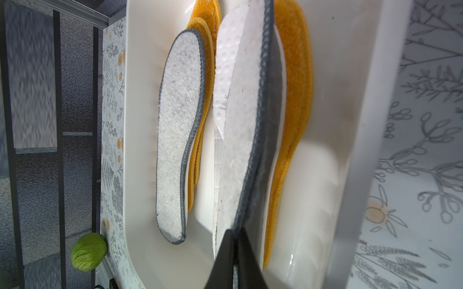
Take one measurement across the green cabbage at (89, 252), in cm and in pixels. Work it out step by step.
Physical size ≈ 9.1 cm
Edge pixels: (76, 242), (100, 261)
Size in the image = √((100 − 76)² + (261 − 242)²) = 31 px
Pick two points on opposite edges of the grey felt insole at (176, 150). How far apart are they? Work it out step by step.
Physical size ≈ 26.1 cm
Edge pixels: (169, 241), (187, 29)
Size in the image = √((187 − 169)² + (241 − 29)²) = 213 px
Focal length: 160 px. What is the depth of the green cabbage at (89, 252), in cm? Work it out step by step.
Distance = focal length × physical size ÷ size in the image = 160 × 9.1 ÷ 31 = 47.0 cm
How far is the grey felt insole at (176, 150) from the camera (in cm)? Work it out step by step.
Distance = focal length × physical size ÷ size in the image = 160 × 26.1 ÷ 213 = 19.6 cm
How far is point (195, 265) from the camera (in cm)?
21.9
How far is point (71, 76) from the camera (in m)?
0.498
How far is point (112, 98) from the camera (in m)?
0.456
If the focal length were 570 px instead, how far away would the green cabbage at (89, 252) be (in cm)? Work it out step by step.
Distance = focal length × physical size ÷ size in the image = 570 × 9.1 ÷ 31 = 167.3 cm
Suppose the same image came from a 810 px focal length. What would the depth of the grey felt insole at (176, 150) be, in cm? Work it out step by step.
Distance = focal length × physical size ÷ size in the image = 810 × 26.1 ÷ 213 = 99.3 cm
